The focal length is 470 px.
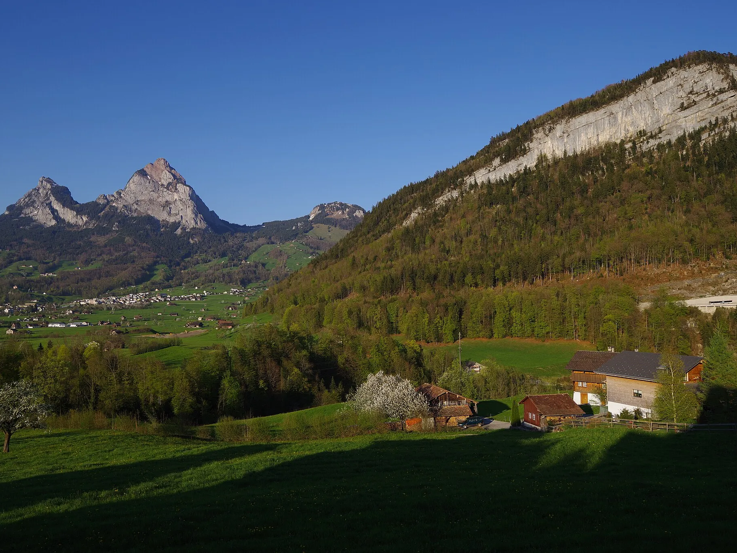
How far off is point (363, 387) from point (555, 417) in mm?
22001

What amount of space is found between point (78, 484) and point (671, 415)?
36895 millimetres

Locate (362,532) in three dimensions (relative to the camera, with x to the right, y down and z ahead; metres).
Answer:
(-0.16, 6.35, 11.56)

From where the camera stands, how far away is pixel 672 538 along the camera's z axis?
10.3 meters

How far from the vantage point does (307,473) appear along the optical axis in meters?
20.8

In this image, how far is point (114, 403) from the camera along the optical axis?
52945 mm

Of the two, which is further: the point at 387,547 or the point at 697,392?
the point at 697,392

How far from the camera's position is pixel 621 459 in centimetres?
2161

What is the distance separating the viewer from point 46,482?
18.9 metres

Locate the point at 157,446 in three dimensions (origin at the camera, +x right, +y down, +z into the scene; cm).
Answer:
(-1297, 1051, 2853)

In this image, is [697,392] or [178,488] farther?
[697,392]

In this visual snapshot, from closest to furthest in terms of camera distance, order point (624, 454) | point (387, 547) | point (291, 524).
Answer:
point (387, 547) < point (291, 524) < point (624, 454)

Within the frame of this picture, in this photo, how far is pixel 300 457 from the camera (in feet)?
82.3

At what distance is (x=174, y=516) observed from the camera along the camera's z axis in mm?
13120

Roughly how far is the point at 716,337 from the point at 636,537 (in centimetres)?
3907

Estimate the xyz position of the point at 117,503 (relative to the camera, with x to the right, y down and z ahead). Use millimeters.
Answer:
(-8242, 7461, 15187)

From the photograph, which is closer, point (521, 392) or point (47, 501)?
point (47, 501)

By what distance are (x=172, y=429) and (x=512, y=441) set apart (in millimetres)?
27156

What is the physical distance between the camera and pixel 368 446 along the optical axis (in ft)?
96.4

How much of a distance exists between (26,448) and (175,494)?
59.8 feet

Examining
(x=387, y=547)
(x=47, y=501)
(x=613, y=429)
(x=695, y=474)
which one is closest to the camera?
(x=387, y=547)

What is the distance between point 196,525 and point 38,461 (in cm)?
1758

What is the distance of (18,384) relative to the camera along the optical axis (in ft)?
94.8
